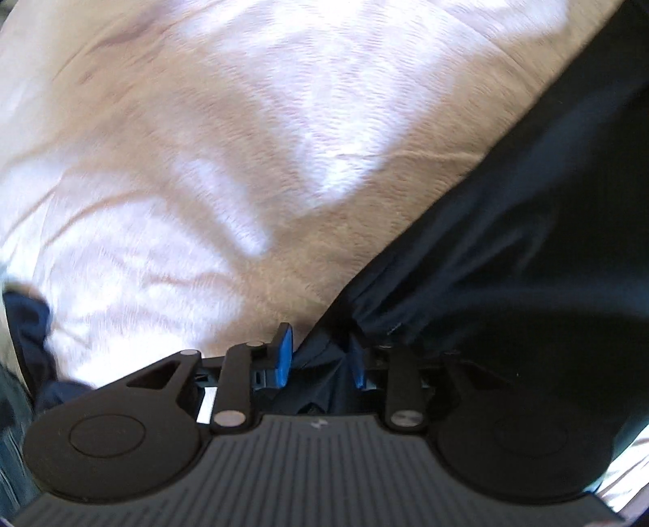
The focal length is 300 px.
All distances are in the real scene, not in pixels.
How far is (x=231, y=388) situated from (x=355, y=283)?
89 millimetres

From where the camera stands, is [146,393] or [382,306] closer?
[146,393]

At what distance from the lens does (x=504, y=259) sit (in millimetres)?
142

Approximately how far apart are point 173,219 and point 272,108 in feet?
0.294

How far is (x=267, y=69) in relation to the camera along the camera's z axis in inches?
5.77

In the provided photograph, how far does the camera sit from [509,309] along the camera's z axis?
14.5cm

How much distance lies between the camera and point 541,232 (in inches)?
5.28

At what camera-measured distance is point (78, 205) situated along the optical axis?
0.598ft

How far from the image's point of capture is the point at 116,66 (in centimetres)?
15.8

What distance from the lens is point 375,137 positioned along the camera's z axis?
14.5 centimetres

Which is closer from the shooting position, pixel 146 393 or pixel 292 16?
pixel 146 393

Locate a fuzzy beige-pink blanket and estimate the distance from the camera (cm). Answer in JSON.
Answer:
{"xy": [203, 162], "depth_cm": 16.2}

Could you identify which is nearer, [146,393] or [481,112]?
[146,393]

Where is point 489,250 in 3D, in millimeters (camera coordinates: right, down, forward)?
(86, -11, 142)

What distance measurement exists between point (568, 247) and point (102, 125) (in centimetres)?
32.8

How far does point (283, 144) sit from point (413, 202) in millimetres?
75

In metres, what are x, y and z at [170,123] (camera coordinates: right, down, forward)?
(-0.099, -0.095, 0.161)

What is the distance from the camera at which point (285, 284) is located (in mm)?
165
